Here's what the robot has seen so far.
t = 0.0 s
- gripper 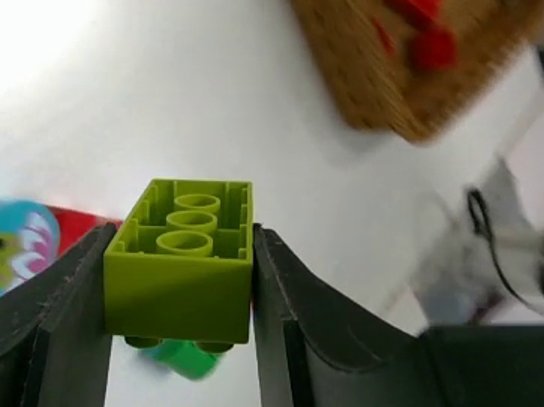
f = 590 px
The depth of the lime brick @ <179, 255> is 130 millimetres.
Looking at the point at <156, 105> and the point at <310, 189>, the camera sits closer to the point at <156, 105>.
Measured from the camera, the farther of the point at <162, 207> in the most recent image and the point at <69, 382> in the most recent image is the point at <162, 207> in the most recent image.
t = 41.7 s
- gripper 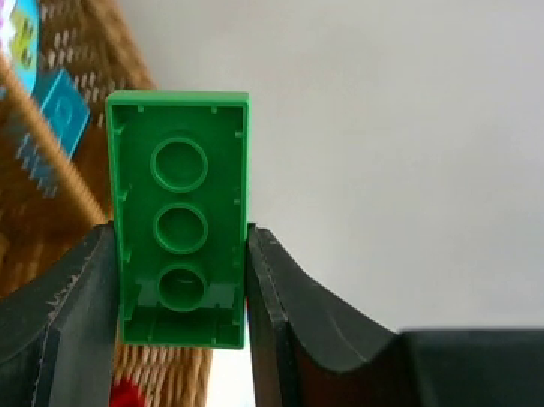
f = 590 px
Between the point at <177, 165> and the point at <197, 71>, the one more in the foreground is the point at <177, 165>.
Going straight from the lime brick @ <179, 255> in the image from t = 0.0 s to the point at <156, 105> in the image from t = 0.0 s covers 255 millimetres.
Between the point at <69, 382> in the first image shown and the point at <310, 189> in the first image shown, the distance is 384 millimetres.
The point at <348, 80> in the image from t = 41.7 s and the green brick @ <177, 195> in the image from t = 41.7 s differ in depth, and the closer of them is the green brick @ <177, 195> in the image from t = 41.7 s.
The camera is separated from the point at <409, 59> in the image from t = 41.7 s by 441 millimetres.
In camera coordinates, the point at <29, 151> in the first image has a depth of 314 millimetres.
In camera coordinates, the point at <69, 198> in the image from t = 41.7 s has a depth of 248 millimetres.
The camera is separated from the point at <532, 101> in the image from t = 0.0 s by 713 millimetres.
